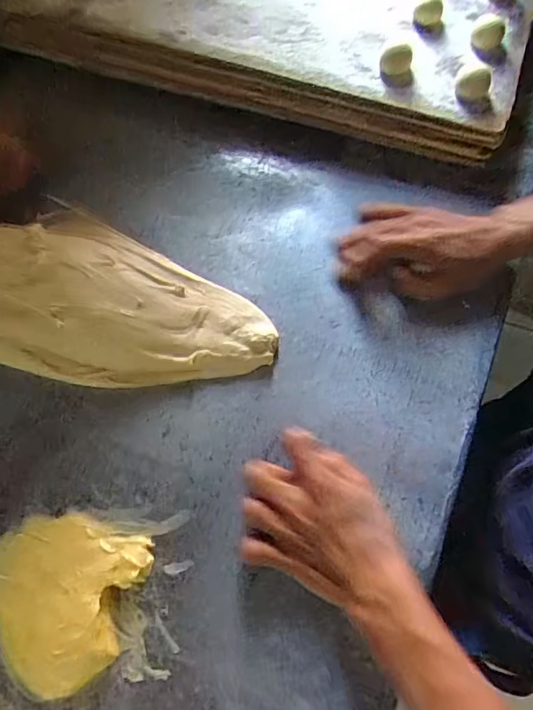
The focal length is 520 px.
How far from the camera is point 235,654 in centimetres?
38.1

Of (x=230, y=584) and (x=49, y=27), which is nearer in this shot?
(x=230, y=584)

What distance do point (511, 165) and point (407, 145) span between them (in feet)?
0.365

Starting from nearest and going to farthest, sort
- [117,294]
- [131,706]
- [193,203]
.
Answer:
[131,706] < [117,294] < [193,203]

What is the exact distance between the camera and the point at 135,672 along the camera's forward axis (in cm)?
37.3

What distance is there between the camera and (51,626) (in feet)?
1.225

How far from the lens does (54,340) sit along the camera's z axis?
1.437 feet

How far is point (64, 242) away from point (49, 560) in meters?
0.274

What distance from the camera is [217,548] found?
407 mm

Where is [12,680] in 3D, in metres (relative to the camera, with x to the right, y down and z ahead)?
(-0.181, 0.233, 0.369)

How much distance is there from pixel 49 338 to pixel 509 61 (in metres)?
0.524

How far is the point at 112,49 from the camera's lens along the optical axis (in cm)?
55.3

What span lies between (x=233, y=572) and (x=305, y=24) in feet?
1.773

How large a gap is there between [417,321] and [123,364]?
265 millimetres

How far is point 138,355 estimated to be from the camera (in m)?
0.442

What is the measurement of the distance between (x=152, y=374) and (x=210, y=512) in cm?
12.7

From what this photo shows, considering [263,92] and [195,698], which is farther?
[263,92]

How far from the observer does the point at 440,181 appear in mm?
538

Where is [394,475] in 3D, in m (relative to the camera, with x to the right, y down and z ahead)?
(0.107, 0.101, 0.431)

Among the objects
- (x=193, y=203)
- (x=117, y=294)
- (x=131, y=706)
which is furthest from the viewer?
(x=193, y=203)

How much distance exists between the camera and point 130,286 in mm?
452

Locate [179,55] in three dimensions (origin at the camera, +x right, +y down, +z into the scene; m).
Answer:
(-0.091, -0.314, 0.541)

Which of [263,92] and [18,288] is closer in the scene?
[18,288]
